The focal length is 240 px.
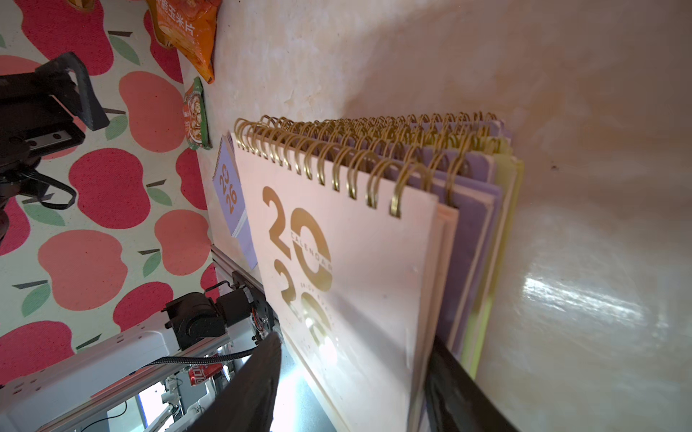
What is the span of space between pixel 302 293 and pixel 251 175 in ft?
0.24

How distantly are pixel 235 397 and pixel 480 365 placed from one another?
0.597 ft

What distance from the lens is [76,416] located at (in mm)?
323

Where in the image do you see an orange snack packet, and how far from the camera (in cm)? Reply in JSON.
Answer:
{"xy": [187, 33], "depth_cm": 39.8}

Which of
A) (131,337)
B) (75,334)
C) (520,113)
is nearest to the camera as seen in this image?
(520,113)

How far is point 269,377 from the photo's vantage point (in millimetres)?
87

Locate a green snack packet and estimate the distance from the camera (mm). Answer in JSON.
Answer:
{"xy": [195, 116], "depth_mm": 544}

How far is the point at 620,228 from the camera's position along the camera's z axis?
0.12 metres

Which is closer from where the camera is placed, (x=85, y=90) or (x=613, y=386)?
(x=613, y=386)

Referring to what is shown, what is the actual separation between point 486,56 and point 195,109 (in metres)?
0.59

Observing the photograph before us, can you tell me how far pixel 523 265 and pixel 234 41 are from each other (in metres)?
0.44

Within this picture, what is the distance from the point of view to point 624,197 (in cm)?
11.2

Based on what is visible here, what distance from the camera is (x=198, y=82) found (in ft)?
1.72

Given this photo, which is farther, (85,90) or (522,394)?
(85,90)

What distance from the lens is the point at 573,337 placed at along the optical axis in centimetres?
13.6

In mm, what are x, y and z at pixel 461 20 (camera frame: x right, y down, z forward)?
(69, -106, 146)

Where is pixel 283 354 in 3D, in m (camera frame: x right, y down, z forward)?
(-0.124, 0.265, 0.471)

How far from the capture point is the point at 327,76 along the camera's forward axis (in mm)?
237

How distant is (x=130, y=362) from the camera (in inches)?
14.40
